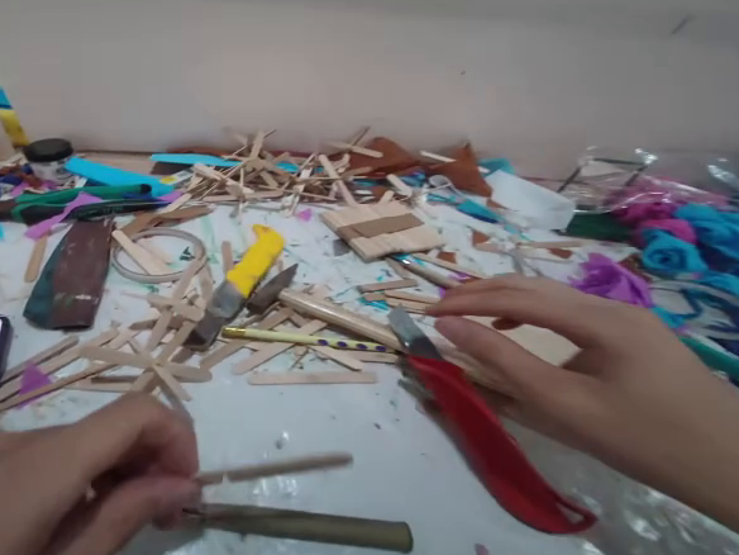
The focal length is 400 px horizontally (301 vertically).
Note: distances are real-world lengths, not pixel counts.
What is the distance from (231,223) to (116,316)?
17.2cm

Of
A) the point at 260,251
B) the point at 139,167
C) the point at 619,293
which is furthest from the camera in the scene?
the point at 139,167

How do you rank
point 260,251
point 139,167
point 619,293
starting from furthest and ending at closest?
point 139,167
point 619,293
point 260,251

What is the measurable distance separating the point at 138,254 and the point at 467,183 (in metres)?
0.424

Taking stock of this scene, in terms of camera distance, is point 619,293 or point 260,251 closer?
point 260,251

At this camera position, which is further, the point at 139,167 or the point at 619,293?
the point at 139,167

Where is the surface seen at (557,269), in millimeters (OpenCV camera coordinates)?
(181, -18, 493)

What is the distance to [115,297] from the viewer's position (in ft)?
0.962

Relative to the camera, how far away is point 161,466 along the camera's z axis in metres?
0.155

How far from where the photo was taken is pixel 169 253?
341mm

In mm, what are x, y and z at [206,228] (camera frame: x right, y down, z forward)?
(-164, -64, 384)

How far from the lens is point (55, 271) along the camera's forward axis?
28.1 centimetres

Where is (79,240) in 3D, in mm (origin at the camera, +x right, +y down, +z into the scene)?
(-261, -37, 309)

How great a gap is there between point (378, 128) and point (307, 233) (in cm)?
33.5

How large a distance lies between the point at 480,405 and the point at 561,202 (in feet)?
1.316

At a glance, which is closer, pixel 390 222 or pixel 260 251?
pixel 260 251

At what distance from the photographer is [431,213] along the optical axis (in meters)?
0.515

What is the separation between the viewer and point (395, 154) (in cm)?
53.1

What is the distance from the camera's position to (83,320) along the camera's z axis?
0.858ft

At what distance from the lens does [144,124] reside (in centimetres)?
48.4

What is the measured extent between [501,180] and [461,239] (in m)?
0.162

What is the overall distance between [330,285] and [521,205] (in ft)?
1.032

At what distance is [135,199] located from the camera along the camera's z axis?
1.222ft
